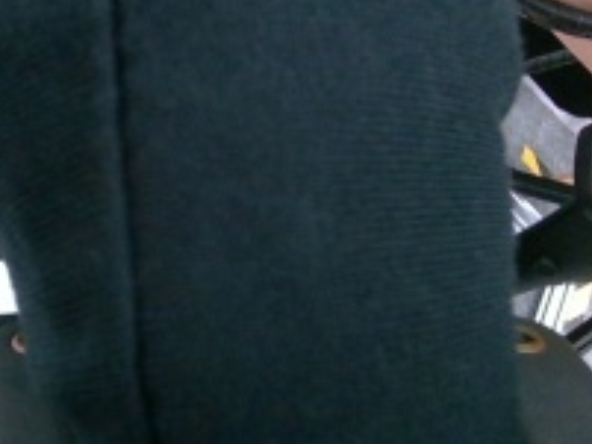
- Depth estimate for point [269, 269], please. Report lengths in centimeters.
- 5.7 centimeters
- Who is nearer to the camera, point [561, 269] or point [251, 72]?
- Point [251, 72]
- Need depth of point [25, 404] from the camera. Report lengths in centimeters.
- 7.2 centimeters
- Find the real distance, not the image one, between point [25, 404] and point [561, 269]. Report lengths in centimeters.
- 66.4 centimeters
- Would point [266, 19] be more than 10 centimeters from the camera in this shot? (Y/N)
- N
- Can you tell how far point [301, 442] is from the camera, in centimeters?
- 5.9 centimeters
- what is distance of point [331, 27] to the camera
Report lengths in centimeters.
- 5.7 centimeters
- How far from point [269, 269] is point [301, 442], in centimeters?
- 1.6 centimeters
